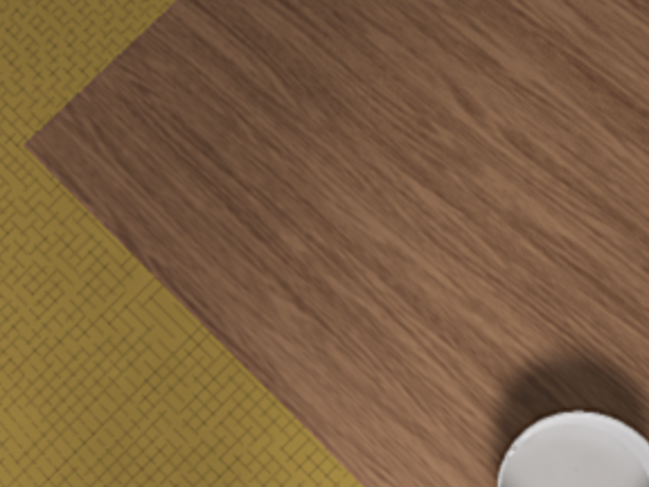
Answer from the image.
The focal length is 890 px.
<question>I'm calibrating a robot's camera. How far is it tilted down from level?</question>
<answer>70°</answer>
